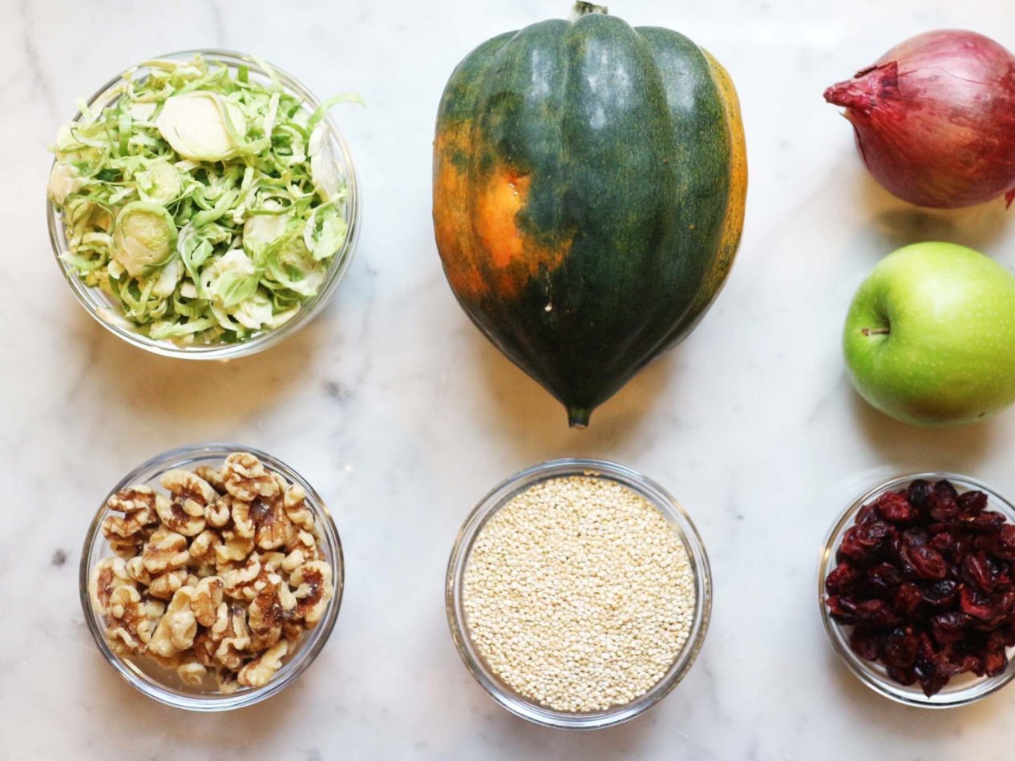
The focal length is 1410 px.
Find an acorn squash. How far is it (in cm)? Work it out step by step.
Location: (589, 197)
Edge pixels: (575, 425), (600, 6)
Size in pixels = √((600 - 575)² + (425 - 6)²) = 420 px
Real size ≈ 15.2 cm
Distance from the camera = focal length · real size / size in pixels = 1410 · 15.2 / 420 = 51.0 cm
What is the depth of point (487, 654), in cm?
55.1
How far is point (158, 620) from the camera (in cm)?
54.1
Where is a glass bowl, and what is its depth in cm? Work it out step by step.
Location: (307, 308)
Edge pixels: (125, 340), (319, 100)
Size in pixels = √((319 - 125)² + (340 - 100)²) = 309 px
Real size ≈ 12.1 cm
Distance from the camera = focal length · real size / size in pixels = 1410 · 12.1 / 309 = 55.2 cm
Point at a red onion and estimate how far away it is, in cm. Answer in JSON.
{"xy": [948, 119], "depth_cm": 53.5}
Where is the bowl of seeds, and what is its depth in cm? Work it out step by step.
Location: (577, 594)
Edge pixels: (575, 728), (580, 458)
Size in pixels = √((580 - 575)² + (728 - 458)²) = 270 px
Real size ≈ 10.5 cm
Distance from the camera = focal length · real size / size in pixels = 1410 · 10.5 / 270 = 54.8 cm
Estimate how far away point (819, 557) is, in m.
0.569
